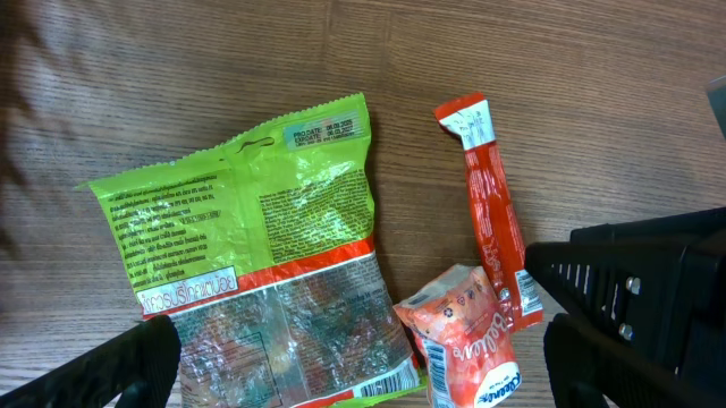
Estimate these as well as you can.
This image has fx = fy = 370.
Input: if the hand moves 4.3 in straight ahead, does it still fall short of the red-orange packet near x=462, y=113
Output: yes
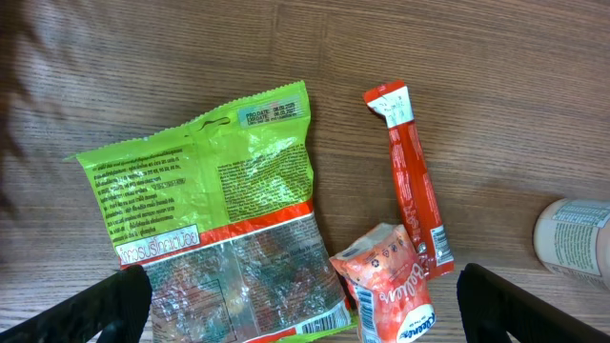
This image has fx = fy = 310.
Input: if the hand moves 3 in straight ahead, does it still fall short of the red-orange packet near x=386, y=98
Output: yes
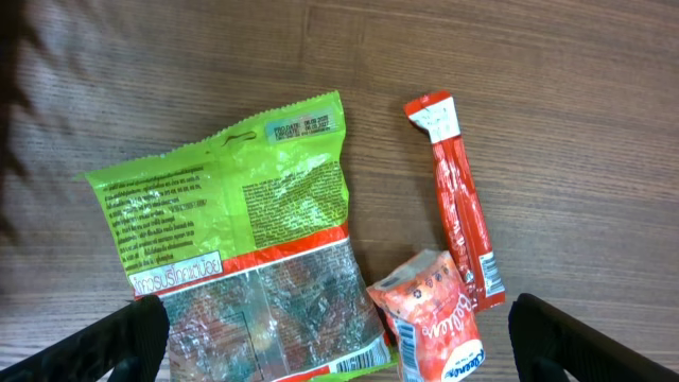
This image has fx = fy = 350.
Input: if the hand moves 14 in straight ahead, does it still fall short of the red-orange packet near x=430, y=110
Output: no
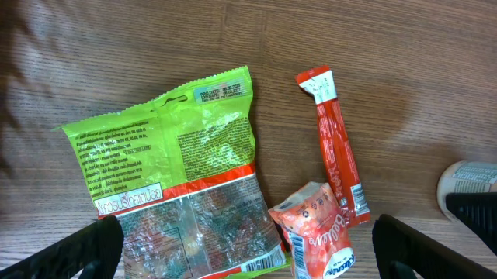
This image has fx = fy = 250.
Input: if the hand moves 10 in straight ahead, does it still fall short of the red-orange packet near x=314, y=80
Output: no
